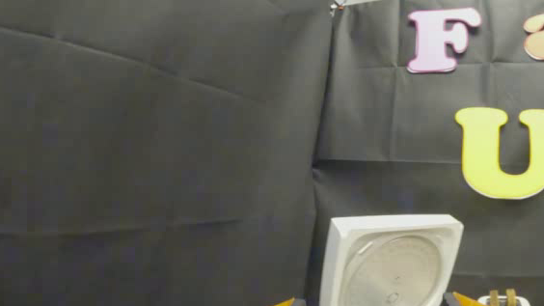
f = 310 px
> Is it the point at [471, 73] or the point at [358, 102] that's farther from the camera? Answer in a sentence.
Of the point at [471, 73] and the point at [358, 102], the more distant from the viewpoint is the point at [358, 102].
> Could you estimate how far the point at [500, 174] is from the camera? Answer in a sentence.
In camera coordinates, the point at [500, 174] has a depth of 0.758 metres.
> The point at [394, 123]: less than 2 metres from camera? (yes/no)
yes
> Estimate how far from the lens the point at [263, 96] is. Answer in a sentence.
Looking through the camera, the point at [263, 96] is about 1.044 metres away.
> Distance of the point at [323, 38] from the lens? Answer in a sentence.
The point at [323, 38] sits 1.331 metres from the camera.
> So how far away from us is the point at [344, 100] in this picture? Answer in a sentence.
From where the picture was taken, the point at [344, 100] is about 1.216 metres away.
